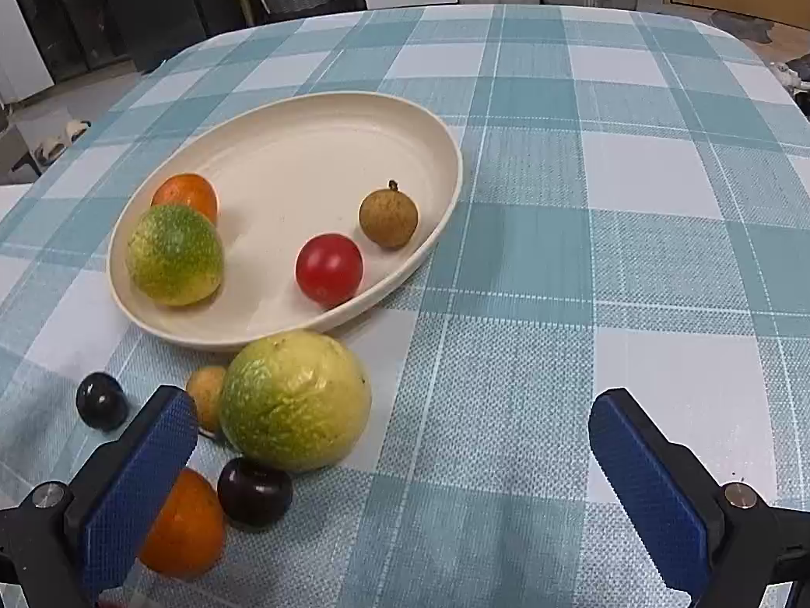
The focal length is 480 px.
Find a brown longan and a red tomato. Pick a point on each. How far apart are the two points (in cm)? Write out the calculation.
Brown longan: pixel (387, 216), depth ~ 22.6 cm
Red tomato: pixel (328, 268), depth ~ 20.6 cm
Gap in the image plane ~ 3.5 cm
Depth gap = 22.6 - 20.6 = 2.0 cm
Straight-line distance = sqrt(gap in the image plane**2 + depth gap**2) = sqrt(3.5**2 + 2.0**2) = 4.0 cm
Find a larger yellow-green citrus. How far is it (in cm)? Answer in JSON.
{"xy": [295, 399], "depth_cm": 14.2}
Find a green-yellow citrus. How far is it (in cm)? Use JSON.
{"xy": [175, 255], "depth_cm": 20.9}
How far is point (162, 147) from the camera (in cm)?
38.5
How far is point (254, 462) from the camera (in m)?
0.151
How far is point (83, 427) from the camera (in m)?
0.196
